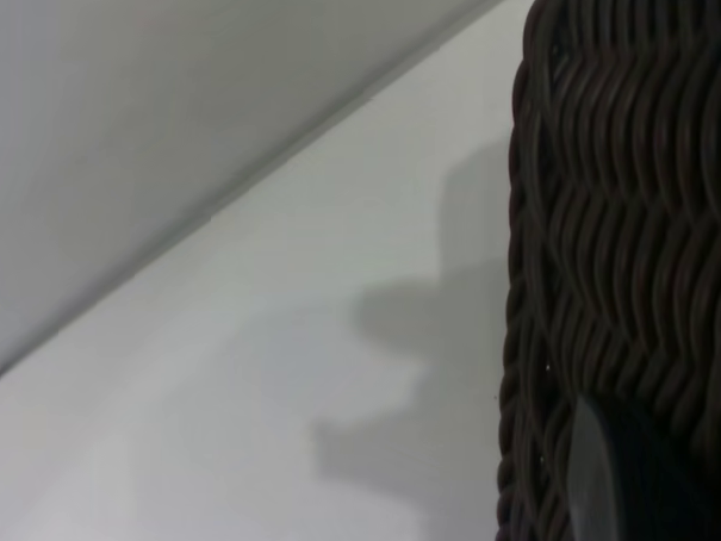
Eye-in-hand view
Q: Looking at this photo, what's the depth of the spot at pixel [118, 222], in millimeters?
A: 391 millimeters
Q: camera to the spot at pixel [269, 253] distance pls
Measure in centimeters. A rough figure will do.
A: 40 centimeters
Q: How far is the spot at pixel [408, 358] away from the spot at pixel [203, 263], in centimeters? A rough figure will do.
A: 12 centimeters
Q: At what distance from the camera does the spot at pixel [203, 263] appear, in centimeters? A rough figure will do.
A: 40 centimeters
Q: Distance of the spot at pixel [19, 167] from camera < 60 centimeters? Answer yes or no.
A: yes
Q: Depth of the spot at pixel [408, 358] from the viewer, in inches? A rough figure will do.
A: 15 inches
